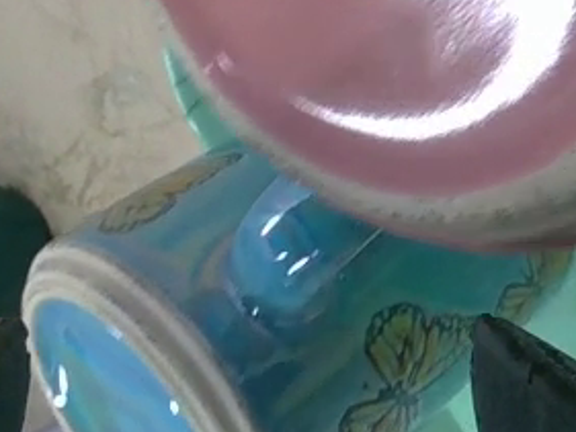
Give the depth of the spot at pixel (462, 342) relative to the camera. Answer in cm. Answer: Roughly 19.4 cm.
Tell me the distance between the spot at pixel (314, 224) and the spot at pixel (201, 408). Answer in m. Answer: My estimate is 0.039 m.
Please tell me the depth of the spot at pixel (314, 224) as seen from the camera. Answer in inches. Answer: The spot at pixel (314, 224) sits about 6.4 in away.
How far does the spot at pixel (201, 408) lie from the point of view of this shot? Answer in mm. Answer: It's roughly 159 mm from the lens.
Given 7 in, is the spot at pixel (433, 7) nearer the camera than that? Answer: yes
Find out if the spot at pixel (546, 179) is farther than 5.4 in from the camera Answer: no
